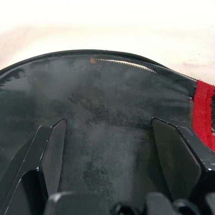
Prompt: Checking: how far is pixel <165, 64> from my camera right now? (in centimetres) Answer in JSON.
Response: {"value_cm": 17}

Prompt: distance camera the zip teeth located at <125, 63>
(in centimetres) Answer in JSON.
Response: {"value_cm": 14}

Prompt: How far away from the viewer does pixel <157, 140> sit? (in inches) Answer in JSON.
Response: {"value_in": 4}

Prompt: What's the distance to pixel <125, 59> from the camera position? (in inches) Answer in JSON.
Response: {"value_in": 6}

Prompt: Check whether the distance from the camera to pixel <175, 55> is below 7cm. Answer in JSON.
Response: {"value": false}

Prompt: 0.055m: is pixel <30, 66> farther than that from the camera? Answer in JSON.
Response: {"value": true}

